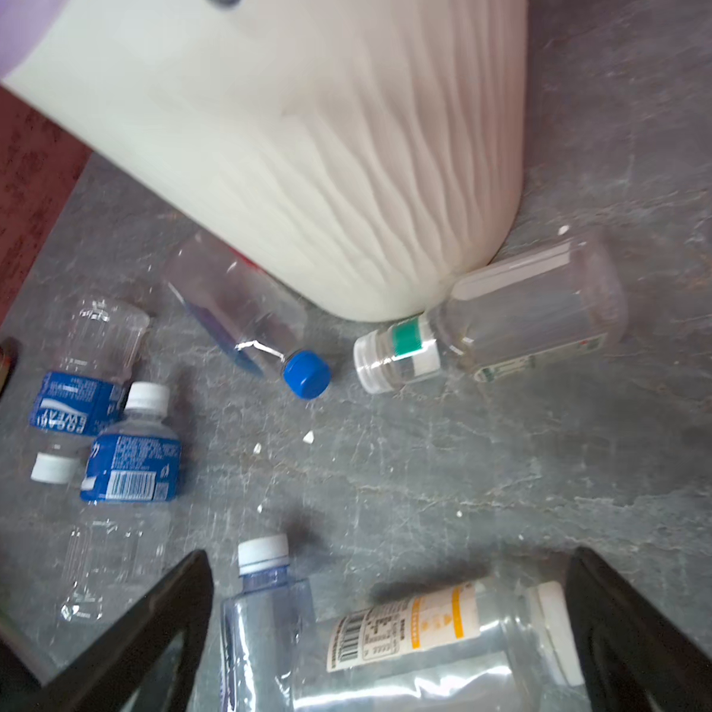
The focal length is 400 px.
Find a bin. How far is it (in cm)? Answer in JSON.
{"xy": [314, 155], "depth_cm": 15.6}
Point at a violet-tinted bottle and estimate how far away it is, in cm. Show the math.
Pixel: (264, 610)
Edge pixels: (221, 622), (314, 622)
Span in the image = 314 - 221 = 93 px
Physical span ≈ 5.5 cm
Distance from the camera = focal length * physical span / span in the image = 400 * 5.5 / 93 = 23.7 cm
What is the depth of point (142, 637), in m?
0.07
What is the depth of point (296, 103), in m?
0.14
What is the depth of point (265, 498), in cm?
31.2
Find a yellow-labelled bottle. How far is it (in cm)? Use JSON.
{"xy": [436, 622], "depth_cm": 19.9}
